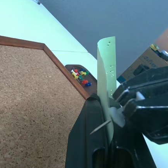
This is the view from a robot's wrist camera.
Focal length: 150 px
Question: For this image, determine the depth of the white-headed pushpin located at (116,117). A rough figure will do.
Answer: 7 cm

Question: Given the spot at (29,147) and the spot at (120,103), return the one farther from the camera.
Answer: the spot at (29,147)

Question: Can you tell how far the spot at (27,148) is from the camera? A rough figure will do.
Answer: 12 cm

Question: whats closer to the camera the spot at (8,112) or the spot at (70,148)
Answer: the spot at (70,148)

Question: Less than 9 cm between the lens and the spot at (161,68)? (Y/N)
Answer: Y

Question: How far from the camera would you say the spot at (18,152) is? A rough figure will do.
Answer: 12 cm

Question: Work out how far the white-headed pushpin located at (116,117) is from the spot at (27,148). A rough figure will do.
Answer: 9 cm

